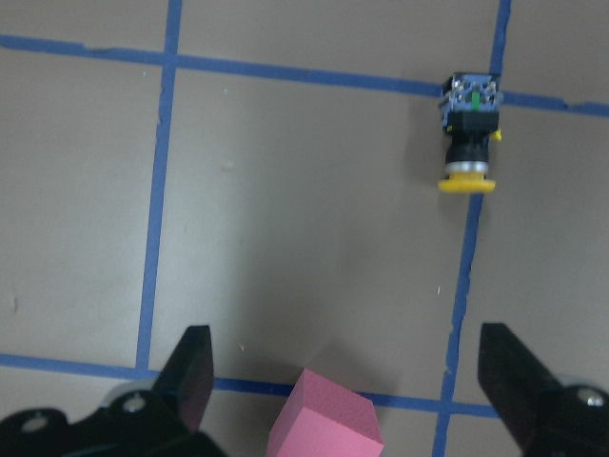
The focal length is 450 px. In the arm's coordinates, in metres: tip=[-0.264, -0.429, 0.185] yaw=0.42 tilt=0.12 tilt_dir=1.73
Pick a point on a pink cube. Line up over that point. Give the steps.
Pink cube: at (324, 421)
Where the gripper would land: (325, 257)
Gap right in the picture ≈ -0.004 m
Gap up in the picture ≈ -0.094 m
Picture right, in the arm's axes = (cos(yaw), sin(yaw)) = (cos(0.42), sin(0.42)) = (0.913, 0.408)
Picture up, in the arm's axes = (-sin(yaw), cos(yaw)) = (-0.408, 0.913)
Move = gap right × picture right + gap up × picture up = -0.004 × (0.913, 0.408) + (-0.094) × (-0.408, 0.913) = (0.035, -0.087) m
Goal = tip + move = (-0.264, -0.429) + (0.035, -0.087) = (-0.229, -0.516) m
Distance to move = √(0.035² + (-0.087)²) = 0.094 m
Lined up before moving (within 0.02 m)? 0.094 ≥ 0.02, so no
